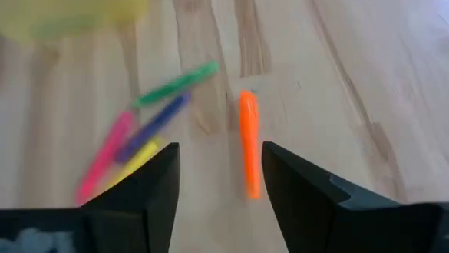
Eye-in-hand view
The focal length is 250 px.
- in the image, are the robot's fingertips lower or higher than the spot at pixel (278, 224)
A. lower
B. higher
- B.
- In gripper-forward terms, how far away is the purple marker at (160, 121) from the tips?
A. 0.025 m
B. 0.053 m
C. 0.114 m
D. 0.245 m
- C.
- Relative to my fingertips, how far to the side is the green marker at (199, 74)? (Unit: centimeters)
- 1.3 cm left.
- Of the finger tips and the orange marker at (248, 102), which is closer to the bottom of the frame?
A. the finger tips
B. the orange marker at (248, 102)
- A.
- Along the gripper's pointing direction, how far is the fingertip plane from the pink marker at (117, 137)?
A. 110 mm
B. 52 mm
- A.
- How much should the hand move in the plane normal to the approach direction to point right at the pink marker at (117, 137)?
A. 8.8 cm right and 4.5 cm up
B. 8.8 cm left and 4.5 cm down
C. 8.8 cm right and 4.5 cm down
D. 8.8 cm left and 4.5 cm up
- B.
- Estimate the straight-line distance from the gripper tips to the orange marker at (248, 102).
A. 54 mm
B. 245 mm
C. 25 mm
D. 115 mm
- D.
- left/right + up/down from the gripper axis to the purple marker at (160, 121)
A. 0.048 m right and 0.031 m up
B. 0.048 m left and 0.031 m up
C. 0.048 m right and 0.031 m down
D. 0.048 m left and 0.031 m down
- D.
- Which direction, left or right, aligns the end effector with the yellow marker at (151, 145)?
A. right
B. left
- B.
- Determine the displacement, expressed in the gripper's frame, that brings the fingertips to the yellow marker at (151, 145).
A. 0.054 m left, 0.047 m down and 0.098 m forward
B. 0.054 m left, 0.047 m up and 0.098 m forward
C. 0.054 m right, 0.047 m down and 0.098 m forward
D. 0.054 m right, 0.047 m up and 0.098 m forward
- A.
